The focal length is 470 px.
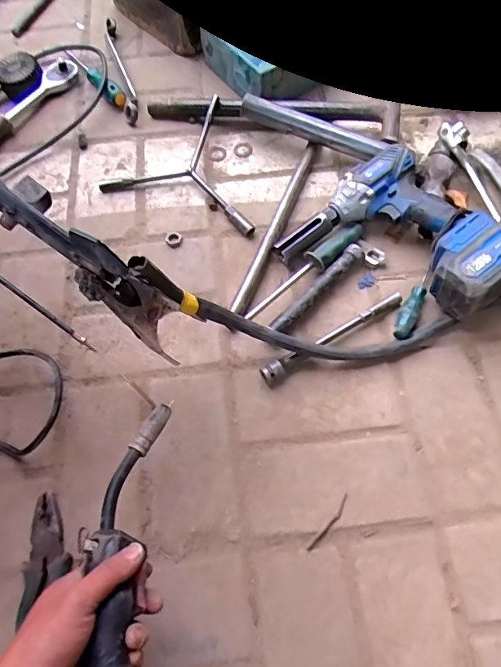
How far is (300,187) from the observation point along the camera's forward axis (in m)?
0.669

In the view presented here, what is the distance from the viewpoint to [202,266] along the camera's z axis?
2.051 ft

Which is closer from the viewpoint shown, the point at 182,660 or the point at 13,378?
the point at 182,660

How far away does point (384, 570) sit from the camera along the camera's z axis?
1.543ft

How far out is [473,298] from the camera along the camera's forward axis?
1.675 ft

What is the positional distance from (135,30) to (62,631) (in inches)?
35.19

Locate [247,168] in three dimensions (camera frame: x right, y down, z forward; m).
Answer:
(-0.004, -0.246, 0.695)

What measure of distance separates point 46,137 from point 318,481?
635 millimetres

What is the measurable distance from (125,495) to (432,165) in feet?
1.892

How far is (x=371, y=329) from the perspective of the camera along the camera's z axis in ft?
1.899

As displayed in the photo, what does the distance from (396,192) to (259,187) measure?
19.5 centimetres

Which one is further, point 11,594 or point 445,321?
point 445,321

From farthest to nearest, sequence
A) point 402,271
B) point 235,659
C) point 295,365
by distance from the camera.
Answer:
point 402,271
point 295,365
point 235,659

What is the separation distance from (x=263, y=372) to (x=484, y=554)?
0.958 ft

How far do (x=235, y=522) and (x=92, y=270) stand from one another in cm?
29.8

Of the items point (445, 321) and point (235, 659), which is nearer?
point (235, 659)

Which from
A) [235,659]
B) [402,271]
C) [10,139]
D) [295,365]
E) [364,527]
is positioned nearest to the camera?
[235,659]

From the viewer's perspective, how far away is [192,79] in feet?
2.538

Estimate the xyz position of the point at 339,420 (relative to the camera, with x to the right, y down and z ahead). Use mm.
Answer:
(102, 99, 530)

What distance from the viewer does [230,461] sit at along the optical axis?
520 millimetres

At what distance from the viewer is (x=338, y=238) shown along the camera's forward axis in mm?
610

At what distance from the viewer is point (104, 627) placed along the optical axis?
1.165 feet

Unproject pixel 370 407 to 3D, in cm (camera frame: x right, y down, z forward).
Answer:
(13.8, 8.5, 53.4)
